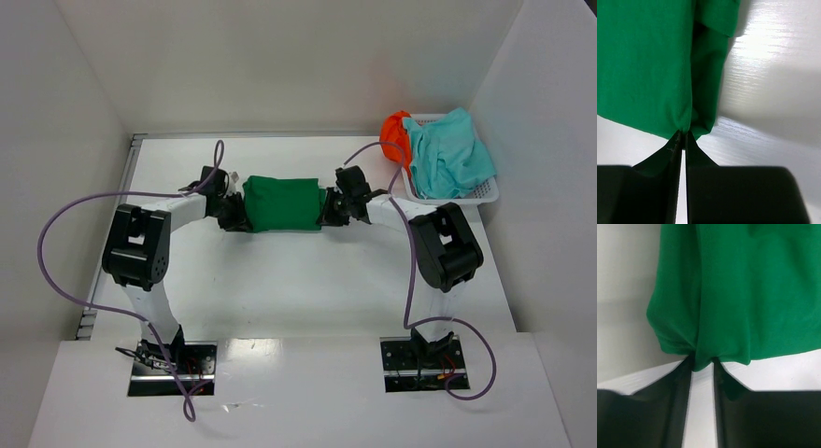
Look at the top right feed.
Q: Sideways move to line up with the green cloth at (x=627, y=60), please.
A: 0.048 m to the left.
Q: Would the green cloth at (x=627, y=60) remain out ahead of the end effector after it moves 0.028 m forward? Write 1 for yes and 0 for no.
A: 1
